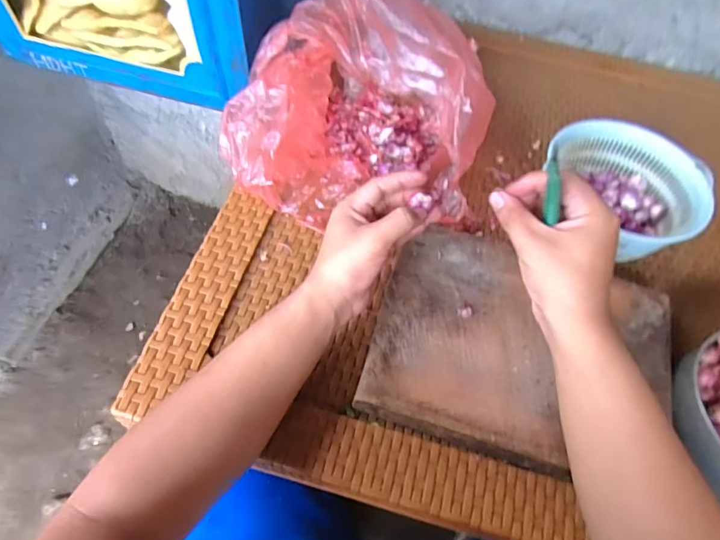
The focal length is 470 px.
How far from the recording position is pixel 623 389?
35.0 cm

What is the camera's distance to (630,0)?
2.638 feet

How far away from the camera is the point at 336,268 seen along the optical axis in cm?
41.8

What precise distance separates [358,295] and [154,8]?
0.562 metres

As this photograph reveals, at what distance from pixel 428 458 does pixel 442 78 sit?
0.455 m

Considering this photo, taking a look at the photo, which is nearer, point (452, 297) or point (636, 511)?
point (636, 511)

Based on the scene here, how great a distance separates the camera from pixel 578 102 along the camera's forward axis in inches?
30.65

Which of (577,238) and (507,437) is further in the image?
(507,437)

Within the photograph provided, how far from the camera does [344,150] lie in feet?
1.978

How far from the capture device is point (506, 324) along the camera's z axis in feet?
1.616

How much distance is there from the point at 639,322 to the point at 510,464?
0.717 ft

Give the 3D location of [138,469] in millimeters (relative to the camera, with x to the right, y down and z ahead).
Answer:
(-159, 143, 328)

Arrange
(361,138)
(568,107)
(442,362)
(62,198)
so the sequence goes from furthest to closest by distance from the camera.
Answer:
(62,198) > (568,107) > (361,138) > (442,362)

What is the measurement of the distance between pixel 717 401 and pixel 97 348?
1.269 metres

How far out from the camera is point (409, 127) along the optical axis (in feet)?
2.019

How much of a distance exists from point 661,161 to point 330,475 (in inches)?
20.60

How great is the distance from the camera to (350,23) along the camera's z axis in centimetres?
63.4

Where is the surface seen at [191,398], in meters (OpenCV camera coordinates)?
(-0.133, 0.102, 0.366)

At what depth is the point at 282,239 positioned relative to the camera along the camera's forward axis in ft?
1.831

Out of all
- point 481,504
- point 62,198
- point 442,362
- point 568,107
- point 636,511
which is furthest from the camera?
point 62,198

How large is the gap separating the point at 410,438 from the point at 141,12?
698mm

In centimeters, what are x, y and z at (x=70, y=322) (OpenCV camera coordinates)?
(-75.7, 13.8, 121.5)

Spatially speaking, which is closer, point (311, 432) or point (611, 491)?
point (611, 491)
